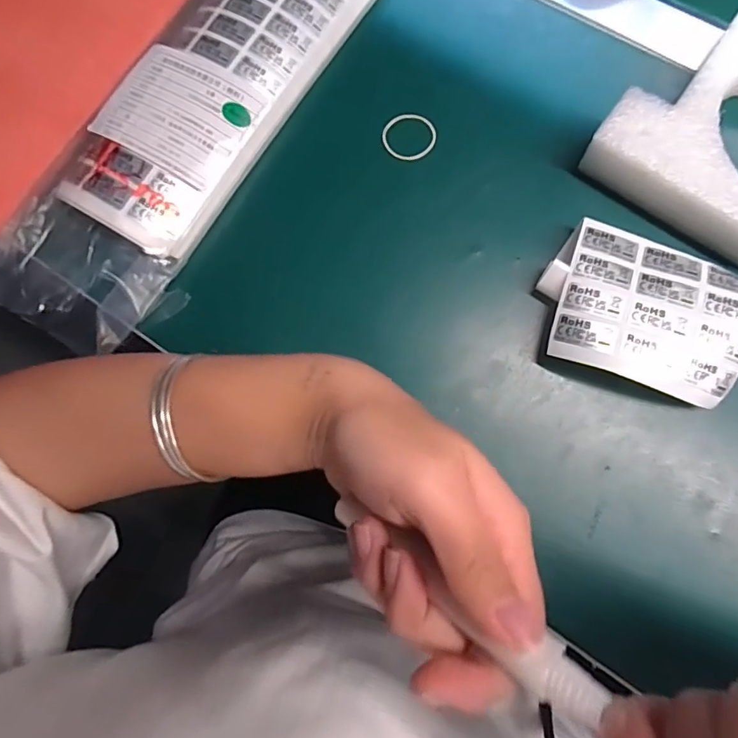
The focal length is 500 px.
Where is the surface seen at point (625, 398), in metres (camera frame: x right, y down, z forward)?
(0.150, 0.015, 0.283)

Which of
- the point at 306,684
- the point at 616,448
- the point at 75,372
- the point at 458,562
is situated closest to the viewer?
the point at 458,562

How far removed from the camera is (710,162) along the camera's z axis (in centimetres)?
25.7

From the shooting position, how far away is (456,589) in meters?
0.159

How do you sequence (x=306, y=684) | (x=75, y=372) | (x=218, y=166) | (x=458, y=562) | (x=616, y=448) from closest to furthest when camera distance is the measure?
(x=458, y=562)
(x=306, y=684)
(x=75, y=372)
(x=616, y=448)
(x=218, y=166)

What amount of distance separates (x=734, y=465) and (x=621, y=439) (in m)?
0.065

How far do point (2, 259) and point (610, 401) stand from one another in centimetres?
38.9

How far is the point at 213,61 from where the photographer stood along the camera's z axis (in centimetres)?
31.1

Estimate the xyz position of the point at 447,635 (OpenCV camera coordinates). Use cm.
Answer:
(2.7, 8.7, 17.5)

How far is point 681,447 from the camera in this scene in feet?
0.929

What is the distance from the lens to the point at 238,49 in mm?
311

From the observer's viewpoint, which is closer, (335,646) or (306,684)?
(306,684)

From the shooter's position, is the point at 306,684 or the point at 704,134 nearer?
the point at 306,684

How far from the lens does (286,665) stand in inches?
8.91

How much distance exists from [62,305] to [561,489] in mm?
308

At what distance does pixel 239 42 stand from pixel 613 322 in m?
0.294

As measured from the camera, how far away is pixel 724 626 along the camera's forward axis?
26.4 cm

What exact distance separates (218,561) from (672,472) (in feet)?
1.179

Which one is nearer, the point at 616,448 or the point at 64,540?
the point at 64,540

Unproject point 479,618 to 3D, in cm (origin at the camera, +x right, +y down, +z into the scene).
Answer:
(3.4, 7.3, 15.6)

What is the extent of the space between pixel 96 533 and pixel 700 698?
0.275 m

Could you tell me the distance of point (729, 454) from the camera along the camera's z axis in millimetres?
281

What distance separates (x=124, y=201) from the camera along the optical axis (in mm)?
304
